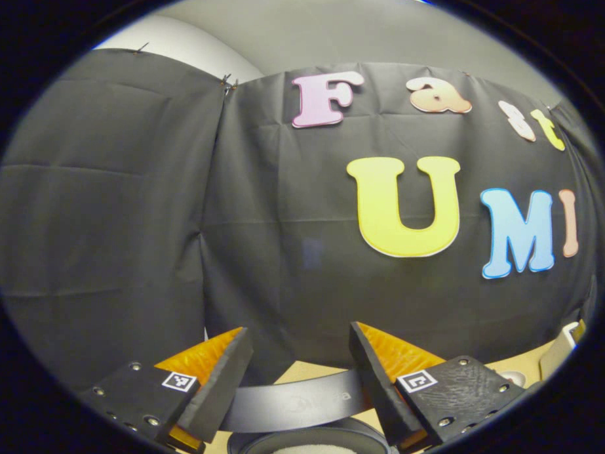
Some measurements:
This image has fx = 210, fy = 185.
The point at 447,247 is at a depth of 55.4cm.
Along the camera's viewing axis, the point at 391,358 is 8.4cm out.
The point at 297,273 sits 71.5cm from the camera.
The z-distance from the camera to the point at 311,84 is 73.6cm.
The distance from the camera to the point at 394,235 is 61.6cm.
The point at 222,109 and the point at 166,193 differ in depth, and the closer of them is the point at 166,193.
